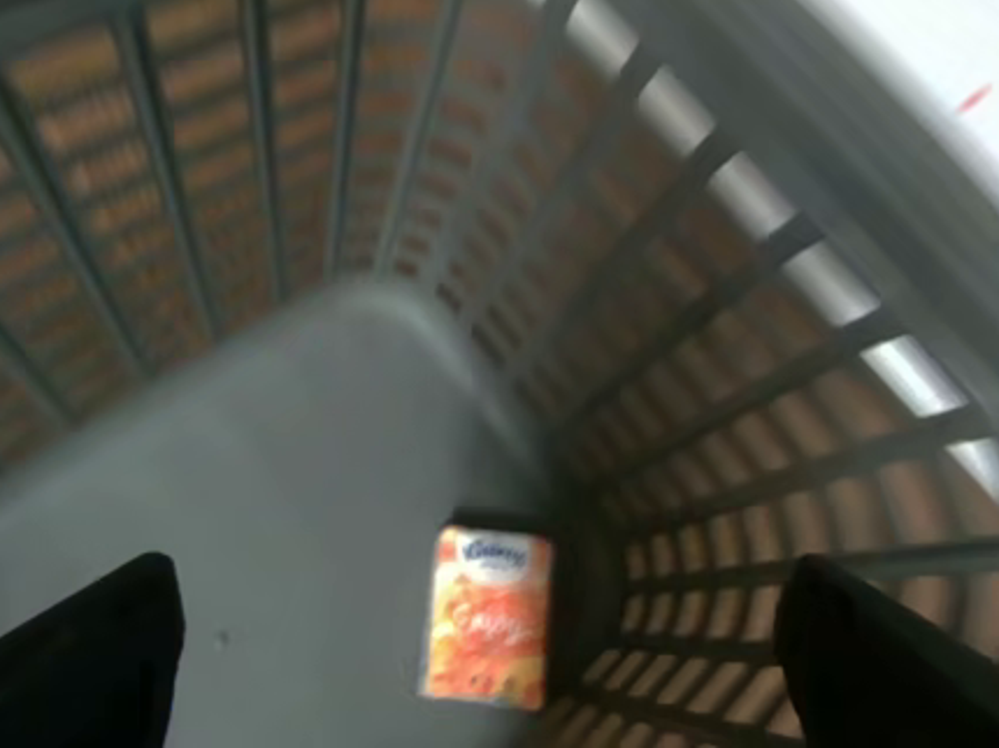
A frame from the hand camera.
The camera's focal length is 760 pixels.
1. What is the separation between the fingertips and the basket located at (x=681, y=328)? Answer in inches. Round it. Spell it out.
Eight inches.
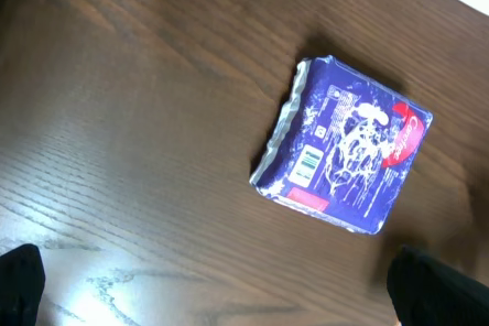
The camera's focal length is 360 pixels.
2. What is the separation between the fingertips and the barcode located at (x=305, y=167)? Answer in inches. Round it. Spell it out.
Eight inches.
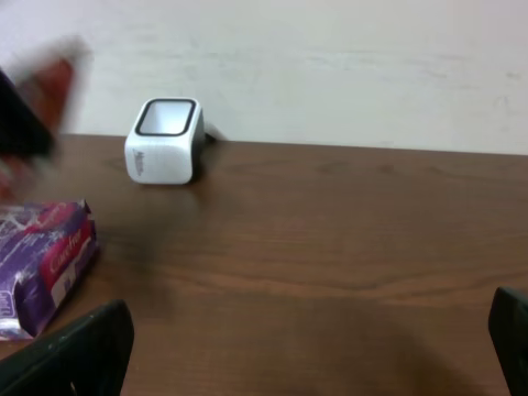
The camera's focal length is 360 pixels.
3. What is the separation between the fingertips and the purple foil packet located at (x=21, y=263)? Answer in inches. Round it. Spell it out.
Eleven inches.
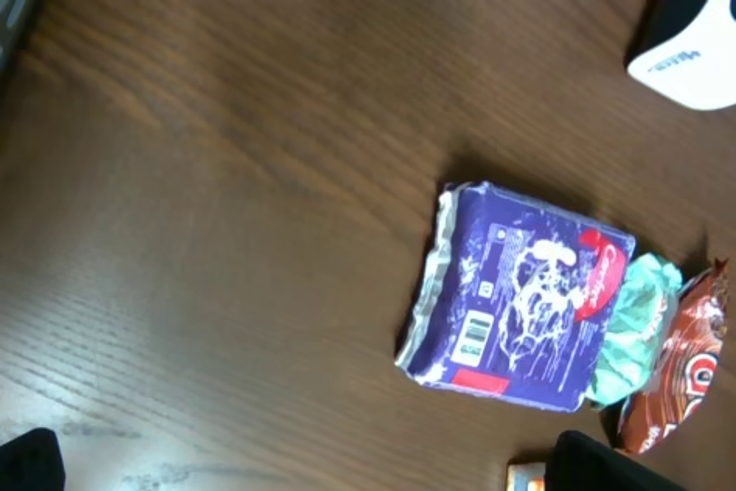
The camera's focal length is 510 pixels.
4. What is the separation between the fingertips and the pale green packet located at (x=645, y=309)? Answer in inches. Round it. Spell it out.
Fourteen inches.
